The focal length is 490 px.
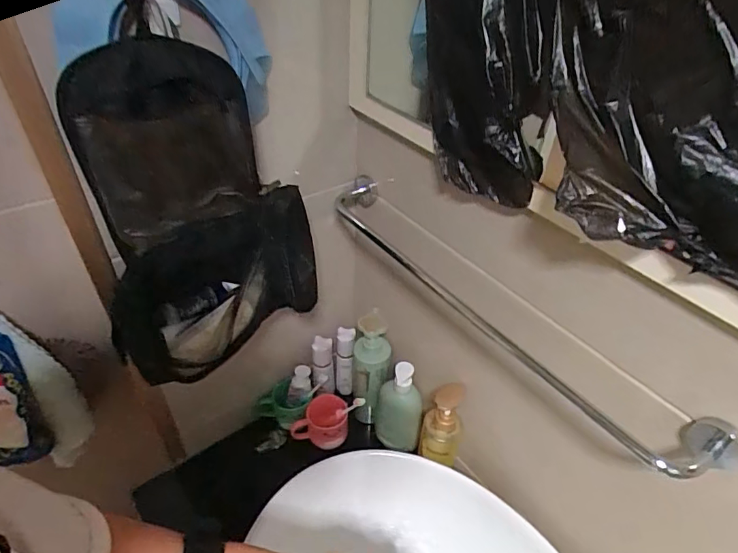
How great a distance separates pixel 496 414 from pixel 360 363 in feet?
0.786

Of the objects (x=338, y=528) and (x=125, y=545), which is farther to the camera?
(x=338, y=528)

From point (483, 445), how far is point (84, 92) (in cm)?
72.8

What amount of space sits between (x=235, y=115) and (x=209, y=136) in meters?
0.039

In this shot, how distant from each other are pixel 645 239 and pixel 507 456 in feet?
1.680

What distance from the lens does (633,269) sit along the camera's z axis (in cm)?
42.5

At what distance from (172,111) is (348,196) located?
0.295 meters

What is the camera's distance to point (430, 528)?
749 millimetres

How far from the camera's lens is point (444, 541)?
0.738m

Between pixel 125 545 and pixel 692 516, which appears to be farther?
pixel 692 516

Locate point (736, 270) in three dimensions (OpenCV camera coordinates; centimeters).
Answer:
(26.7, -0.4, 34.6)

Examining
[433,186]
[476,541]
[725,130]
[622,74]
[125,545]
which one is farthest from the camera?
[476,541]

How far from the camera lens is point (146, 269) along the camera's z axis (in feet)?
1.983

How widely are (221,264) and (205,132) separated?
0.574 feet

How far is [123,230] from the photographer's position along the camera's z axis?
0.567 meters

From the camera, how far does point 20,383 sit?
763 mm

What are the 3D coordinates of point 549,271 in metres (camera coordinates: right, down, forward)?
(0.197, -0.005, 0.525)

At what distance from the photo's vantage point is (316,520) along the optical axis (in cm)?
76.6

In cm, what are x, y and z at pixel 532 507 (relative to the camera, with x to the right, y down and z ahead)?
(26.6, 37.6, 78.2)

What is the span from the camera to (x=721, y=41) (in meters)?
0.316

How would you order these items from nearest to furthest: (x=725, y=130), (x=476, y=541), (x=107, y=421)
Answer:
1. (x=725, y=130)
2. (x=476, y=541)
3. (x=107, y=421)

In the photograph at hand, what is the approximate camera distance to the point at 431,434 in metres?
0.750

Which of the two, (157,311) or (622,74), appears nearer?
(622,74)
